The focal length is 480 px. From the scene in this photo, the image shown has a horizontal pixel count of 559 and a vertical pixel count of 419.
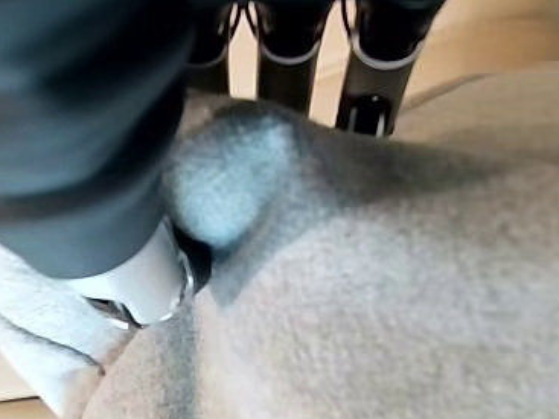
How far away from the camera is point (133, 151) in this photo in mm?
69

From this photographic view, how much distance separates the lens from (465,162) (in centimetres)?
11.9

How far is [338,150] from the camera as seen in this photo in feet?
0.372

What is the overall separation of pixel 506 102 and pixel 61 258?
12.7cm

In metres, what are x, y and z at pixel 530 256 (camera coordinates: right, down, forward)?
(0.052, 0.011, 0.113)

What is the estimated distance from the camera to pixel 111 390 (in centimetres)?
12.3

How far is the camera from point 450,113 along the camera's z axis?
0.154m

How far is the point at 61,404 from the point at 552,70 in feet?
0.557

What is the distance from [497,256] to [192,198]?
66 millimetres

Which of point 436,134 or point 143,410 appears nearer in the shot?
point 143,410

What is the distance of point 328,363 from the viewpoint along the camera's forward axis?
11.1 cm

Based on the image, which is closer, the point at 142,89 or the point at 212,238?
the point at 142,89

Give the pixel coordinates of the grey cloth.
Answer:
[448, 369]

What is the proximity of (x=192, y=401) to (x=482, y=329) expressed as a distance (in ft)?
0.222

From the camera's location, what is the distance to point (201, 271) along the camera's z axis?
0.112 m

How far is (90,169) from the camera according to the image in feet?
0.208

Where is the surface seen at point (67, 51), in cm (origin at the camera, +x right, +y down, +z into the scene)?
(-2.3, -1.8, 5.2)

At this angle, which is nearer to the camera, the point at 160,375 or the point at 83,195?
the point at 83,195
